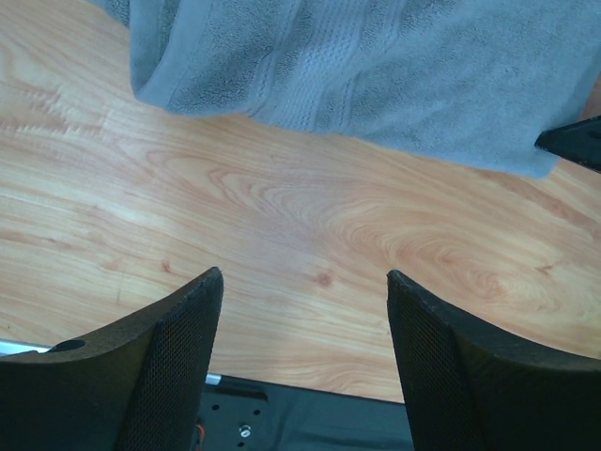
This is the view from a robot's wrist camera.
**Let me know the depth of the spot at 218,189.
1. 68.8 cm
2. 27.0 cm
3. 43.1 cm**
2

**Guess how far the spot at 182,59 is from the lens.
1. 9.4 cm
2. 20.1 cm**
2

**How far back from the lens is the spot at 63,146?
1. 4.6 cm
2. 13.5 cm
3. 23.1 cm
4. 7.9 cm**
3

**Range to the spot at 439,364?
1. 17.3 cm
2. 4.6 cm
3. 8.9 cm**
3

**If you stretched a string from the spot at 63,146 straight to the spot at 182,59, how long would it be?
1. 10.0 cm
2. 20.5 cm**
1

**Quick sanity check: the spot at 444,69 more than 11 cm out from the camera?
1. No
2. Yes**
2

